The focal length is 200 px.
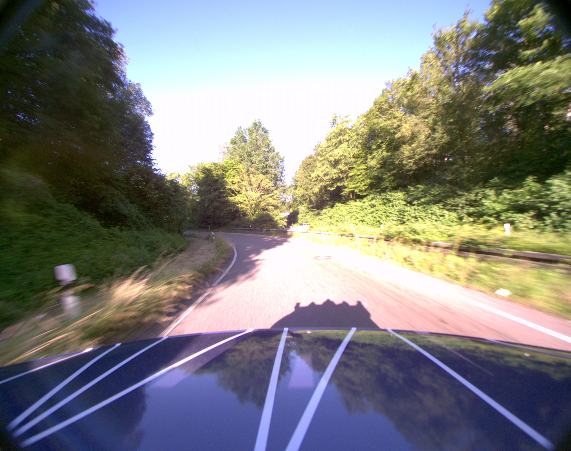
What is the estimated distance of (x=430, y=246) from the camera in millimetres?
6364

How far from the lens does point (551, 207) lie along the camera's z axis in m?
11.7

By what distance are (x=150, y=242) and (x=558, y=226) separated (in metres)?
22.4

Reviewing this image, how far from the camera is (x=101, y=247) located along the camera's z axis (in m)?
7.57

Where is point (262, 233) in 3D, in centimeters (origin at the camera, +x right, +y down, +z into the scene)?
(-334, 73, 2769)

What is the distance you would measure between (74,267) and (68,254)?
23.5 inches

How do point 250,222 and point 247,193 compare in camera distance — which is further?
point 250,222

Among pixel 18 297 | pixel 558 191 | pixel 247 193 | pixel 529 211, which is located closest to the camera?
pixel 18 297

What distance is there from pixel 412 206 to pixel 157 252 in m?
25.9

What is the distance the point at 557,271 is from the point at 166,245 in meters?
14.6

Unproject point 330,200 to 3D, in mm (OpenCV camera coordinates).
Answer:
(11104, -6779, 50117)

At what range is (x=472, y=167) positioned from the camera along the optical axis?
716 inches

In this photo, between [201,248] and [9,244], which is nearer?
[9,244]

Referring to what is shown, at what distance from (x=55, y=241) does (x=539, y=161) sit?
28387 mm

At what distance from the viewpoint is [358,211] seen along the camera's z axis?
32.4 metres

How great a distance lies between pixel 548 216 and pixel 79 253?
23.1 metres

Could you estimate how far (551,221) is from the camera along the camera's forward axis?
1163 centimetres

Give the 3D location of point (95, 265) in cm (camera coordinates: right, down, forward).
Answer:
(-590, 115, 619)

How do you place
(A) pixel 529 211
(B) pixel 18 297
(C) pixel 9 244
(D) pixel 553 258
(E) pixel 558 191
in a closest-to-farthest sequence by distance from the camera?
(D) pixel 553 258 < (B) pixel 18 297 < (C) pixel 9 244 < (E) pixel 558 191 < (A) pixel 529 211

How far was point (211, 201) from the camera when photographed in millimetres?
41559

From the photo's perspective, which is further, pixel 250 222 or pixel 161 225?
pixel 250 222

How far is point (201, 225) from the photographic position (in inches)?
1752

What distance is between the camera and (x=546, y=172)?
1487cm
